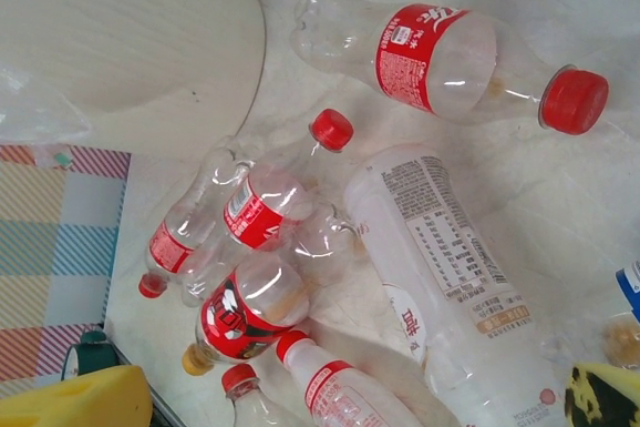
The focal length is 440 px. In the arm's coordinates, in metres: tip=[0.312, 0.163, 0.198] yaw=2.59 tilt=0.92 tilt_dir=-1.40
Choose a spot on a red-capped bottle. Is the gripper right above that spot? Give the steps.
Red-capped bottle: pixel (443, 56)
Spot straight below the gripper: (585, 332)
Gap right in the image ≈ -0.041 m
Gap up in the image ≈ 0.150 m
Image right, in the arm's axes = (cos(yaw), sin(yaw)) = (cos(2.59), sin(2.59)) = (-0.852, 0.524)
Image up, in the arm's axes = (-sin(yaw), cos(yaw)) = (-0.524, -0.852)
Move = gap right × image right + gap up × image up = -0.041 × (-0.852, 0.524) + 0.150 × (-0.524, -0.852) = (-0.044, -0.149) m
Target = tip + move = (0.312, 0.163) + (-0.044, -0.149) = (0.268, 0.014) m
Distance to move = √((-0.044)² + (-0.149)²) = 0.155 m
Lined up (within 0.02 m)? 0.155 ≥ 0.02, so no
